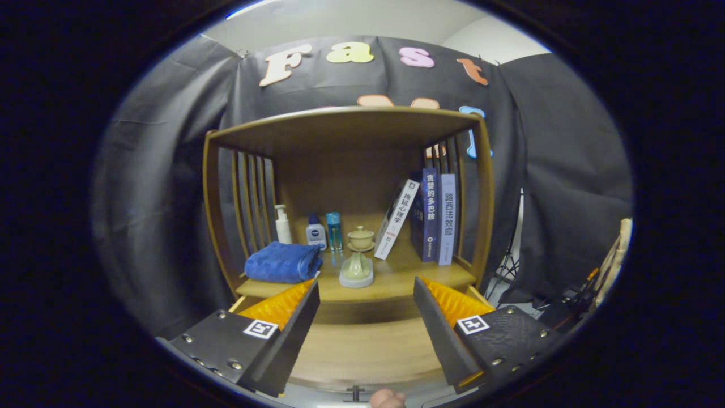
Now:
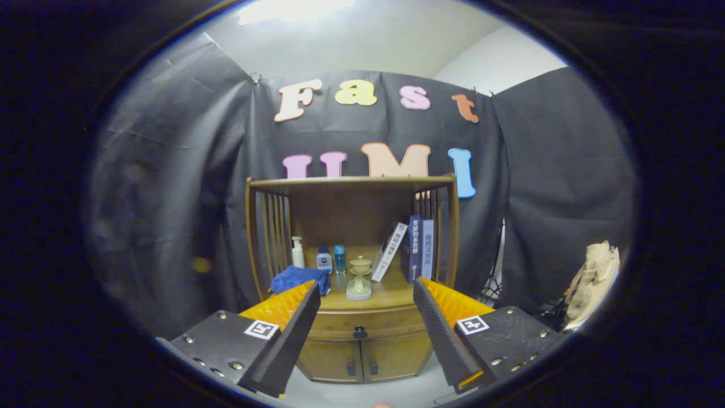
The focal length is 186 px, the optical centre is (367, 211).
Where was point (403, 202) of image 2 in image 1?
[411, 161]
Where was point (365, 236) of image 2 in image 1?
[366, 201]
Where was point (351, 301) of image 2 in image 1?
[346, 289]
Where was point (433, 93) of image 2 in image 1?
[436, 55]
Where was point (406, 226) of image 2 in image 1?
[418, 184]
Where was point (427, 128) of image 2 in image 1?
[433, 85]
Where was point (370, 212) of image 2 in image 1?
[371, 172]
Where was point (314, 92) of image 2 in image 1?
[303, 55]
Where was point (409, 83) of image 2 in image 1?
[409, 45]
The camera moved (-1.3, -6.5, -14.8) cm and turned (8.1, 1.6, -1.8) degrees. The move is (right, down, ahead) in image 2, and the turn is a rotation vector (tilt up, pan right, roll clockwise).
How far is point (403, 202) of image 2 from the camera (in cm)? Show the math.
Same point in image 1: (411, 161)
Lens distortion: too large to triangulate
Depth by eye ≈ 79.0 cm
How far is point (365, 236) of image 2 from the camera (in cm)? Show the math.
Same point in image 1: (366, 201)
Lens distortion: small
With the camera's turn undone = (366, 201) rotated by (-8.1, -1.6, 1.8) degrees = (361, 227)
Parallax in y = 227 - 236 = -9 px, too small to triangulate
Depth by eye ≈ 77.4 cm
